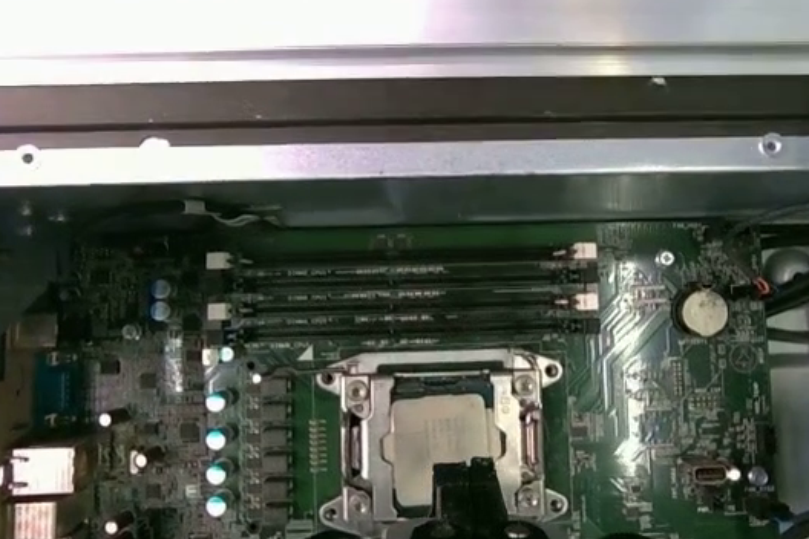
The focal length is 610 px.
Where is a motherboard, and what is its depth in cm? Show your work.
Position in the image: (271, 386)
Opposite edges: (60, 423), (769, 394)
Apparent size = sqrt((769 - 60)^2 + (423 - 394)^2) = 710 px
Actual size: about 29.7 cm
Depth = focal length * actual size / apparent size = 610 * 29.7 / 710 = 25.5 cm
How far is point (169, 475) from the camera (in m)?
0.248
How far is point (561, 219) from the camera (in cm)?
25.6
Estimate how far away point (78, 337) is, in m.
0.248
